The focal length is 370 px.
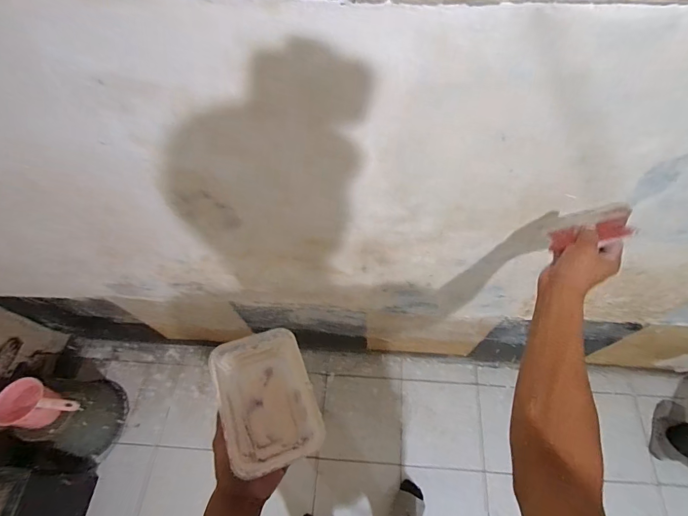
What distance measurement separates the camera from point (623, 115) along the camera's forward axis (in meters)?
0.435

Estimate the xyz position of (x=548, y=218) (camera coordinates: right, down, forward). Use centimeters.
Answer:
(35.1, -6.6, 61.5)

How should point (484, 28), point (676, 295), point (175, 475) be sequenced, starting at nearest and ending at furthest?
point (484, 28), point (676, 295), point (175, 475)

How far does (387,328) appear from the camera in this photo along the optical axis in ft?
3.748

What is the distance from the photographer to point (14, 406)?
1103 mm

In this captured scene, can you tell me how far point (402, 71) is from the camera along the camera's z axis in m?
0.412

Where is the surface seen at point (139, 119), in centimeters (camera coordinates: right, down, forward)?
(-27.5, -18.5, 51.1)

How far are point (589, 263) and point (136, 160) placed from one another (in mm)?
685

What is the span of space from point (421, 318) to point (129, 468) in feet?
3.718

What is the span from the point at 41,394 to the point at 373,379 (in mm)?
1048

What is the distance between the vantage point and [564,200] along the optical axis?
571 millimetres

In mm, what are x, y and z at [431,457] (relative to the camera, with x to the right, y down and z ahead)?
(310, 703, 1257)

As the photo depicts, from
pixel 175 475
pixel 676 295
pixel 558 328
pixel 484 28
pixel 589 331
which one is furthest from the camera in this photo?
pixel 175 475

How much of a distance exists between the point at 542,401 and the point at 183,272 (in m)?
0.776

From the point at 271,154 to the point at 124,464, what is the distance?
1.310 meters

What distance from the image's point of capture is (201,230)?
73.9 centimetres

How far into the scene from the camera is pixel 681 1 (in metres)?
0.329

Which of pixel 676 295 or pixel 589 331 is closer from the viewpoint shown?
pixel 676 295

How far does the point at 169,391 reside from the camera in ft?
4.541

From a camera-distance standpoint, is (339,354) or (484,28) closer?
(484,28)

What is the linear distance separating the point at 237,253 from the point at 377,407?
2.833ft

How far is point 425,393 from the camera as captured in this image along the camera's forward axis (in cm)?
135.5
